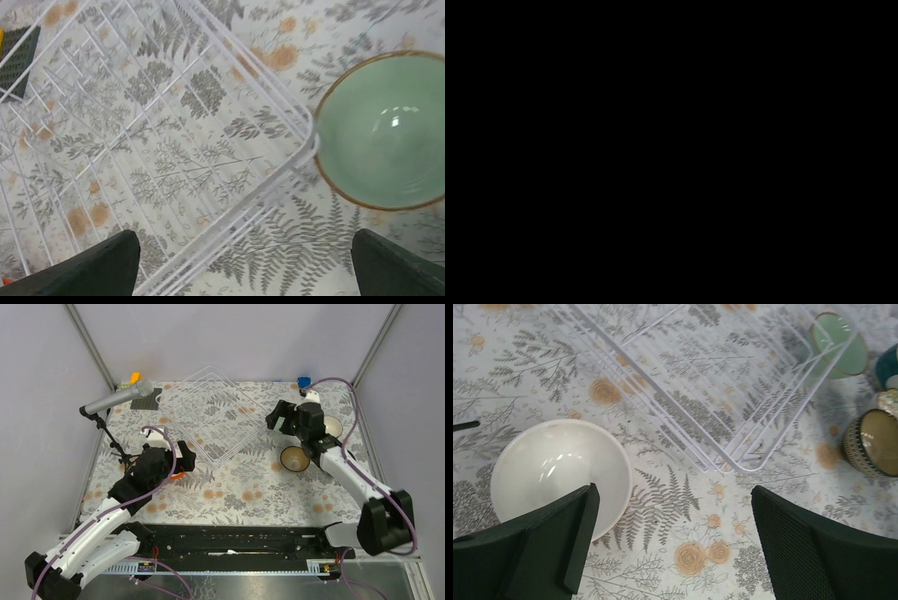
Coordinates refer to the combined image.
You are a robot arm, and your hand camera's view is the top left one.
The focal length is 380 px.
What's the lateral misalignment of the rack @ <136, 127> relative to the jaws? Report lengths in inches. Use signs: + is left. 5.3
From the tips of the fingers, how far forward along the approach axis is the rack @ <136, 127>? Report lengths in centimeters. 27.3
